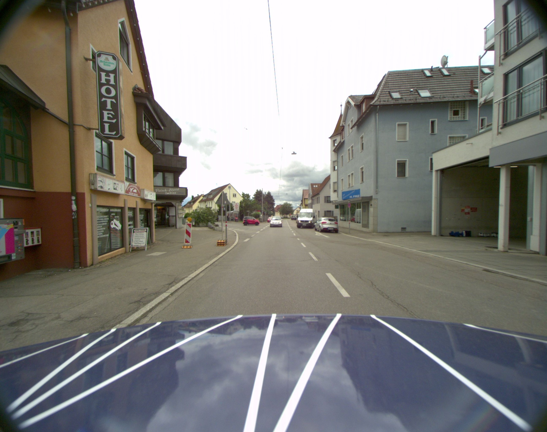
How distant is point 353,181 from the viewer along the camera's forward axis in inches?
863

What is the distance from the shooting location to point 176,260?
7.33 metres

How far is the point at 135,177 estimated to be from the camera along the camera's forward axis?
9.57 metres

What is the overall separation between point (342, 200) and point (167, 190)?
20420 mm

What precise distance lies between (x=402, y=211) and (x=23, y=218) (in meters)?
20.8

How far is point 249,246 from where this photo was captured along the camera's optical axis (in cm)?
1122

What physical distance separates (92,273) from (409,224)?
65.3 ft

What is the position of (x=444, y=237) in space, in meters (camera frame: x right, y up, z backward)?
(11.62, -1.33, -13.10)

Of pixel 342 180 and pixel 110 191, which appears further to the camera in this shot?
pixel 342 180

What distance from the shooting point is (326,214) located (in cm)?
4170

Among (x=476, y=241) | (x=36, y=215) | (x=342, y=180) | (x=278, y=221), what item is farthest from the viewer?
(x=278, y=221)

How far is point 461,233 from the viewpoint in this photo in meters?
13.1

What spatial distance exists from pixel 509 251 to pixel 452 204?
20.3 feet

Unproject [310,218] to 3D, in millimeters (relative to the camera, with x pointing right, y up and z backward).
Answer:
(4549, 12, -24448)

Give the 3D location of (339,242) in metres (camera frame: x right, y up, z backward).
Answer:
(4.05, -1.51, -11.97)

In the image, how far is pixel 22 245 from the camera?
5.01 m

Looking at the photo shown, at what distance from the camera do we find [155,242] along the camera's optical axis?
1237 centimetres

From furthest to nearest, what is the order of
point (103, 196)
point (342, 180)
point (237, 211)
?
point (237, 211) > point (342, 180) > point (103, 196)

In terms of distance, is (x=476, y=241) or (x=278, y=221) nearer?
(x=476, y=241)

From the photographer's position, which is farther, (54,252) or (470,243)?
(470,243)

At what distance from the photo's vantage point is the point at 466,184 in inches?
512

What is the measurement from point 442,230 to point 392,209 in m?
3.83

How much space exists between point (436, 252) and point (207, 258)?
9.89 meters
